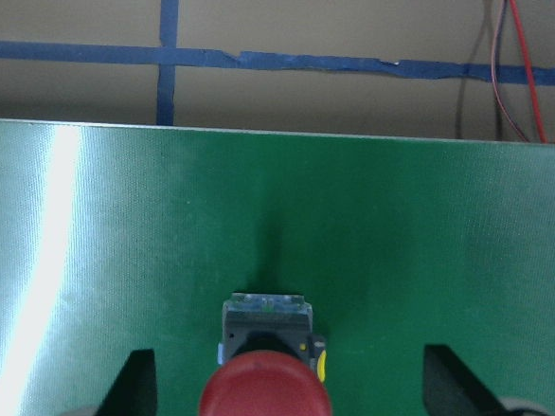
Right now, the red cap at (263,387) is 0.9 in from the gripper tips.
